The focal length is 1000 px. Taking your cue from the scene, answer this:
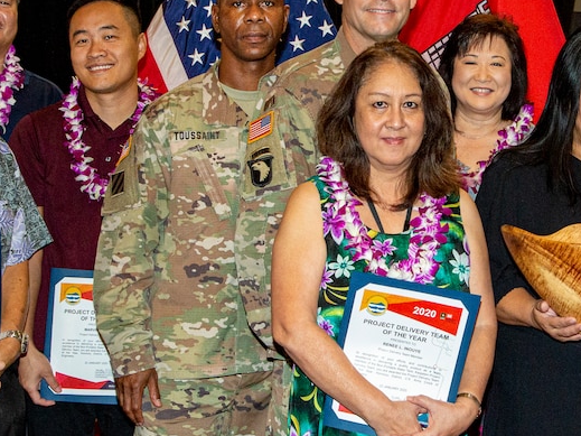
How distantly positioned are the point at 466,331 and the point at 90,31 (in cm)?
162

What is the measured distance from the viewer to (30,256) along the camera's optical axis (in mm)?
2788

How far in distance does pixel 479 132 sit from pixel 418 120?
0.61 meters

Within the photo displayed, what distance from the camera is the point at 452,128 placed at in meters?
2.29

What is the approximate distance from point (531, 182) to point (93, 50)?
1480mm

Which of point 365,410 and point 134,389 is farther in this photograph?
point 134,389

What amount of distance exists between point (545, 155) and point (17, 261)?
1.41 m

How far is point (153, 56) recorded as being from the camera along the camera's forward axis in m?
4.51

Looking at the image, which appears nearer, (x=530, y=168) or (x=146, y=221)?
(x=530, y=168)

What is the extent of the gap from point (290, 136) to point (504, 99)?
0.61 metres

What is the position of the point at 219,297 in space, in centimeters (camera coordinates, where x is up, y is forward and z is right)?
(-21, 274, -19)

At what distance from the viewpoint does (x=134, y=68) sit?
3190 millimetres

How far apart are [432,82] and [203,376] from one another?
3.34 feet

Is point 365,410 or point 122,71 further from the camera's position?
point 122,71

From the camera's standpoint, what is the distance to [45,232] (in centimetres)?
279

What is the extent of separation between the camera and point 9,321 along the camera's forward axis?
2.71m

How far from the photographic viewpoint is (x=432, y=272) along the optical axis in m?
2.19

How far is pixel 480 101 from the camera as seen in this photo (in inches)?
106

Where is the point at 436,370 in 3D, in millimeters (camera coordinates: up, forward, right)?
(-328, 2138, 314)

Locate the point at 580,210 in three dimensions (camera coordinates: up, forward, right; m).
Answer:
(0.02, 2.22, 0.66)

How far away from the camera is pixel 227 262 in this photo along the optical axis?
274cm
